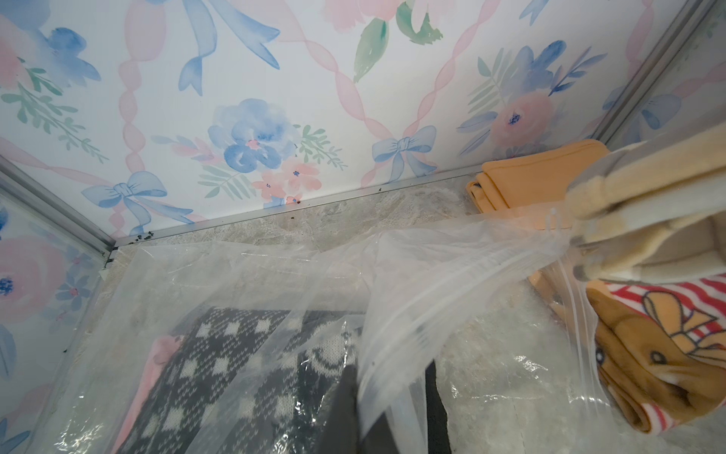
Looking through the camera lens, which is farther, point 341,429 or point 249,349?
point 249,349

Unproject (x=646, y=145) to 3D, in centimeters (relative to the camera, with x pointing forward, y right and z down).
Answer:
(15.1, 17.2, -4.8)

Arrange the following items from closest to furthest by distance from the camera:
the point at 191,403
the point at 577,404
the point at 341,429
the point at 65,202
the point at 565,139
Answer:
1. the point at 341,429
2. the point at 191,403
3. the point at 577,404
4. the point at 65,202
5. the point at 565,139

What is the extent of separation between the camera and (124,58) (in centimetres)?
35.1

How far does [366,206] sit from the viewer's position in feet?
1.814

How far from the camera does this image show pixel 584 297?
35.3 centimetres

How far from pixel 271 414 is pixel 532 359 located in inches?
14.07

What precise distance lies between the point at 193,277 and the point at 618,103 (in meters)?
0.979

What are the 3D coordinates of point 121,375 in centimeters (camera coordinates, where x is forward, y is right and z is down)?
(39.2, -36.6, 20.9)

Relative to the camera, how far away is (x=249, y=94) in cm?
41.8

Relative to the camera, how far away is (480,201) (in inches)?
20.09

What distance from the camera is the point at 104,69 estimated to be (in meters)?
0.356

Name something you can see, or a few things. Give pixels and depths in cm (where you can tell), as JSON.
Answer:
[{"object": "folded orange cloth", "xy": [538, 173], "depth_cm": 51.3}, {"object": "bag", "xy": [393, 274]}]

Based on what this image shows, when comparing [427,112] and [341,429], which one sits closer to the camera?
[341,429]

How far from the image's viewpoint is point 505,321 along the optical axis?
39.9 cm

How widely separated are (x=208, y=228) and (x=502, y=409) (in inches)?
23.95

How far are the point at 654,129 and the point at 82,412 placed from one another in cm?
115.2

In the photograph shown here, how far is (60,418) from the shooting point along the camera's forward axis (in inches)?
14.48
